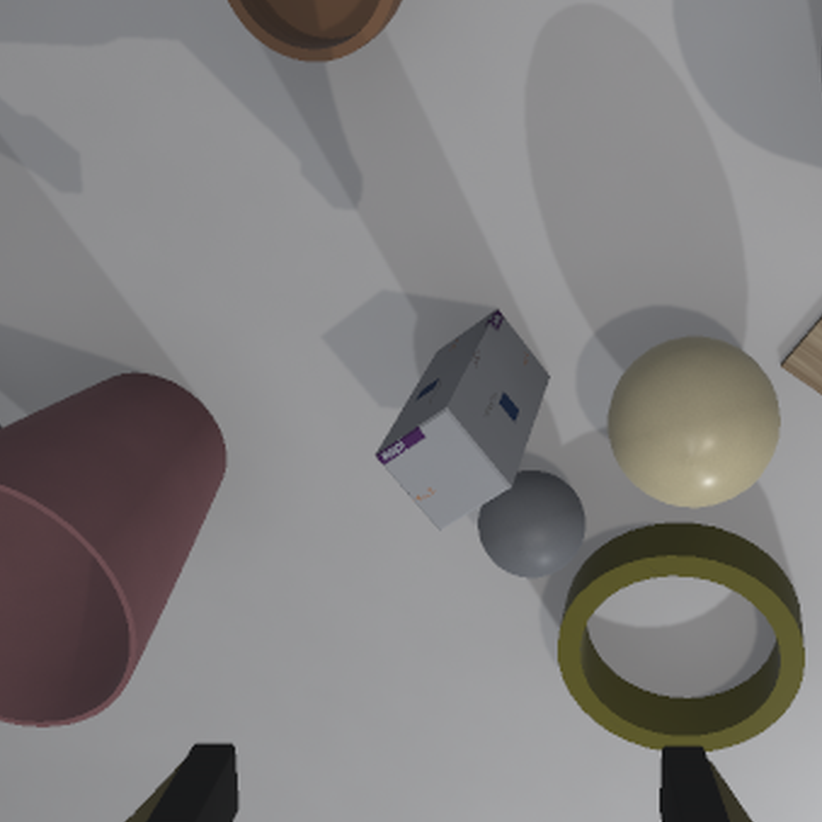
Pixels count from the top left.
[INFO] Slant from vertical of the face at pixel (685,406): 54 deg
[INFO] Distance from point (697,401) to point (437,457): 8.2 cm
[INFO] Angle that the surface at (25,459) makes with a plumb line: 8 deg
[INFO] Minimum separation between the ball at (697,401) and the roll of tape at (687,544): 2.7 cm
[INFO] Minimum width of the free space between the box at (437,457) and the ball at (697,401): 2.4 cm
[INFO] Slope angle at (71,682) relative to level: 82 deg
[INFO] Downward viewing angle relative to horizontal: 61 deg
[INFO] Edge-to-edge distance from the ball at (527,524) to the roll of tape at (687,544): 1.1 cm
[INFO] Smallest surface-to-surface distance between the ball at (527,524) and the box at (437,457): 1.9 cm
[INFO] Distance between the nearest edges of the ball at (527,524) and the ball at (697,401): 2.6 cm
